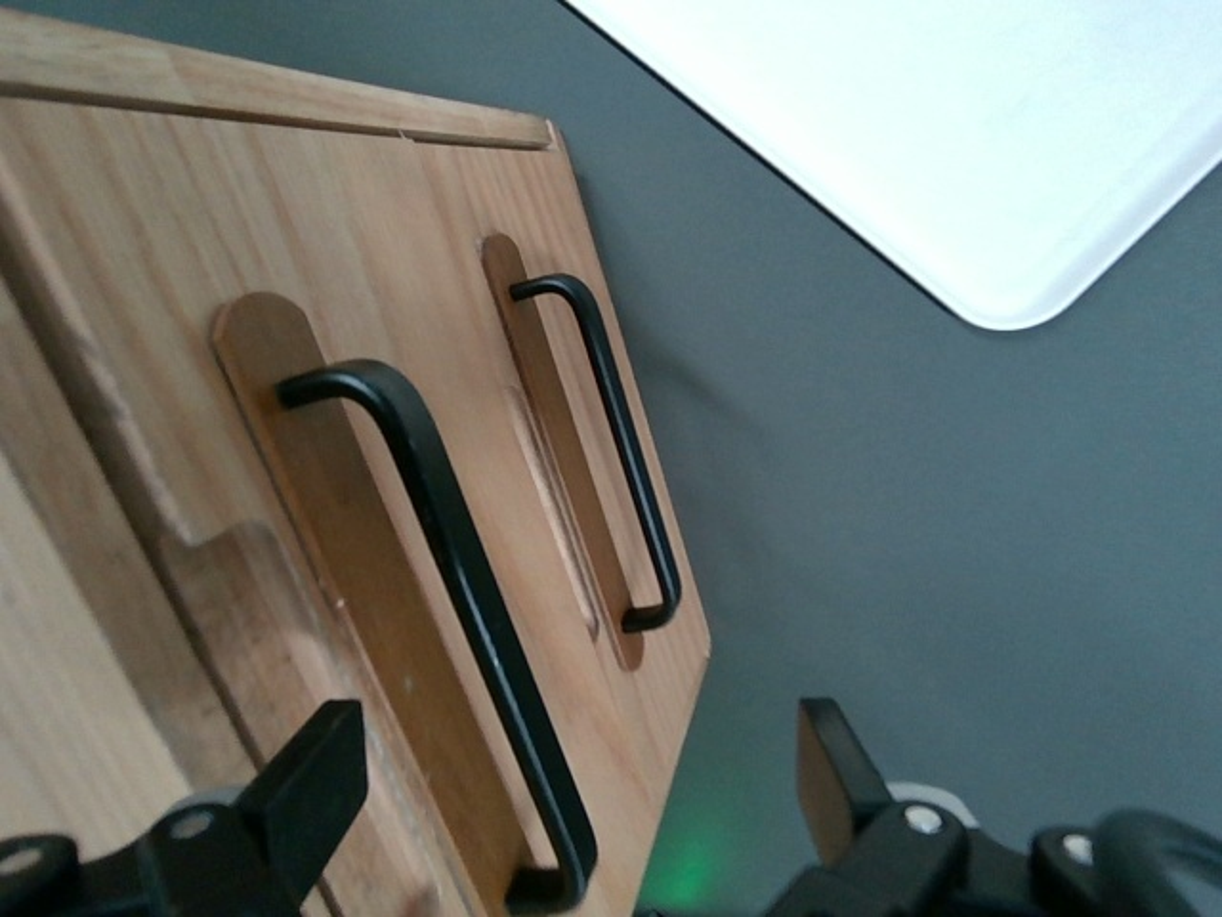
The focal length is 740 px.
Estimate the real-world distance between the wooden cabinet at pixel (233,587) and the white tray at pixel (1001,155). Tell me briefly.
Straight line: 36.6 centimetres.

